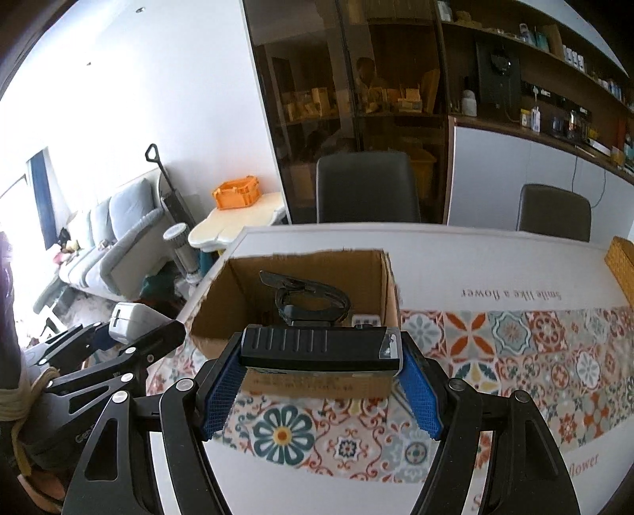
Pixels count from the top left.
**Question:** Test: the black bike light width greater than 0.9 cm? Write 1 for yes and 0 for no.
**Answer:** 1

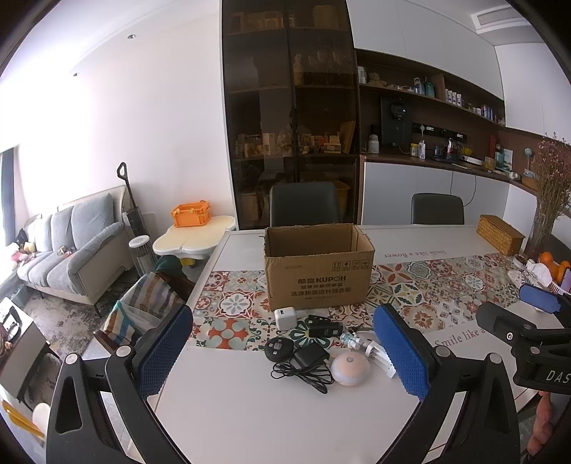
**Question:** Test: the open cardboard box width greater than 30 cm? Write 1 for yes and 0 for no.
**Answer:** 0

